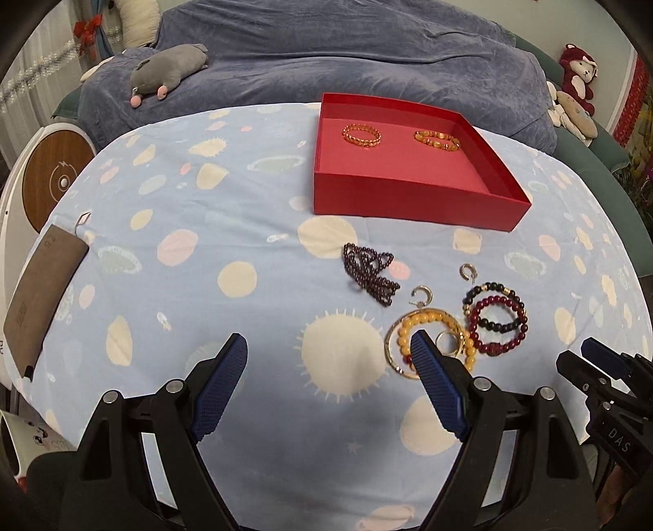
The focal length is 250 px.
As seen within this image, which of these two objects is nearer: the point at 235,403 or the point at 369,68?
the point at 235,403

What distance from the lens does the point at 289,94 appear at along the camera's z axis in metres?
0.706

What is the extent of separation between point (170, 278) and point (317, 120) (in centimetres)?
33.1

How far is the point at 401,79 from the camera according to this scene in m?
0.715

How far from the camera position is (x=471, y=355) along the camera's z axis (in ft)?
0.549

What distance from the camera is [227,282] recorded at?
20.0cm

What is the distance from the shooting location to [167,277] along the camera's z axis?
0.649ft

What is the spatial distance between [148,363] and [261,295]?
11.5cm

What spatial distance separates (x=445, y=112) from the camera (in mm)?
340

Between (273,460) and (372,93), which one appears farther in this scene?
(372,93)

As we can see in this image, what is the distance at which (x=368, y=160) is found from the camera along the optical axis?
0.303m

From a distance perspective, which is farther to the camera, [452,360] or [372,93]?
[372,93]

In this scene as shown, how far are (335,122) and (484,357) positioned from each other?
0.382 m

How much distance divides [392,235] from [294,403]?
16.9 cm

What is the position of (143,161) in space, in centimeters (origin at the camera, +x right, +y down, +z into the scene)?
(-30.6, -17.2, 31.0)

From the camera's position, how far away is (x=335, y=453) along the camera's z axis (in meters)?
0.132

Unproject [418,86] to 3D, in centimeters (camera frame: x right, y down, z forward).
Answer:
(33.7, -66.2, 71.3)

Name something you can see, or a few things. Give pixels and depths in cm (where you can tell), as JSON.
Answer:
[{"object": "dark purple strand", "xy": [372, 274]}, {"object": "yellow bead bracelet", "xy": [402, 331]}, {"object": "blue-grey blanket", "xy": [367, 49]}, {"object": "red box", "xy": [408, 204], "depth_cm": 22.6}, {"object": "brown card", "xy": [41, 294]}, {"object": "grey plush toy", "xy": [167, 74]}]
